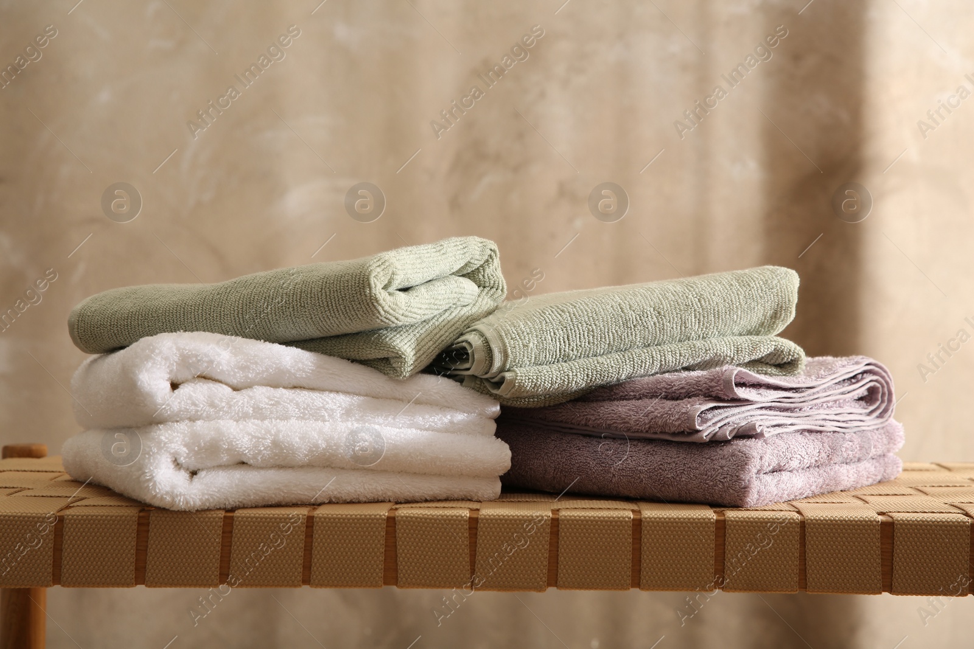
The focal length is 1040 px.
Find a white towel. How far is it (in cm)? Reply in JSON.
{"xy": [277, 429], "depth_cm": 73.6}
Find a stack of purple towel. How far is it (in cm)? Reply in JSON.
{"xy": [713, 435], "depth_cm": 76.2}
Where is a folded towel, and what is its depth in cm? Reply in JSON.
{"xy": [308, 447], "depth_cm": 74.1}
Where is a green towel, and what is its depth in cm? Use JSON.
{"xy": [318, 306], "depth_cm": 74.9}
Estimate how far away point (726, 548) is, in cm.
71.9
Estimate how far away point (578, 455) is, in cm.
81.0
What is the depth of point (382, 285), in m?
0.743
